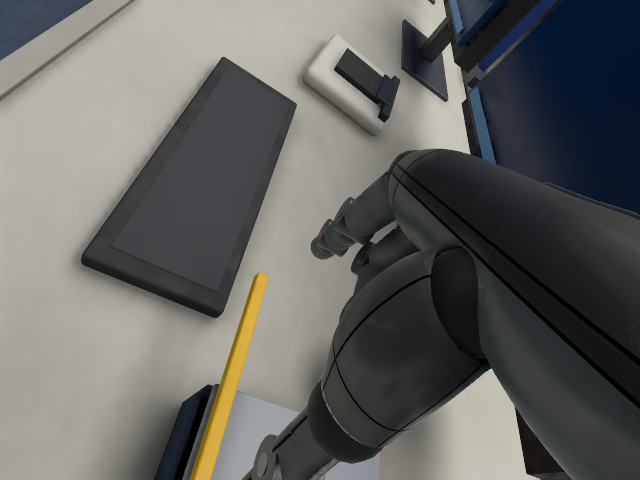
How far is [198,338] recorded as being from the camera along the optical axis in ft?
1.338

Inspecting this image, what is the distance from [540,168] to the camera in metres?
0.526

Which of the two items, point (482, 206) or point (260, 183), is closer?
point (482, 206)

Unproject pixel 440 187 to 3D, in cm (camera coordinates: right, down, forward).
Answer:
(3.3, -1.5, 10.6)

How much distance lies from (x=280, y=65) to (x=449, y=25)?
641mm

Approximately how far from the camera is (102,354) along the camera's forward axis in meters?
0.353

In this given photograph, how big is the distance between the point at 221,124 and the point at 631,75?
1.754 ft

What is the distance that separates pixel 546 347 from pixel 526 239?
0.071ft

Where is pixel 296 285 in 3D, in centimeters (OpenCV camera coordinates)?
(-3.2, 6.1, 51.4)

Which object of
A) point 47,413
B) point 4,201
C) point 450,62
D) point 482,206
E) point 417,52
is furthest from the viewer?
point 450,62

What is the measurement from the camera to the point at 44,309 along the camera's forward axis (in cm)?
34.6

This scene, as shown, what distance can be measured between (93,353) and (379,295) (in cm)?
35.1

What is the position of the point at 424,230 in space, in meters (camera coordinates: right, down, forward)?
(0.029, -0.003, 0.106)

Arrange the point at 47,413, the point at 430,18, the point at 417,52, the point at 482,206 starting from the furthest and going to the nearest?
the point at 430,18
the point at 417,52
the point at 47,413
the point at 482,206

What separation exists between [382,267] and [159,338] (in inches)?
11.53

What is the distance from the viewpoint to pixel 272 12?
86.6cm

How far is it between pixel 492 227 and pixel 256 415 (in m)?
0.279

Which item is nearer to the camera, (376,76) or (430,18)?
(376,76)

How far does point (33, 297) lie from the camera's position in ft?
1.137

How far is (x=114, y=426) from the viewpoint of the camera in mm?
331

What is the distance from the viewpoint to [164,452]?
33.7 cm

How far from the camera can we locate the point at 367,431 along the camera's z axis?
0.101m
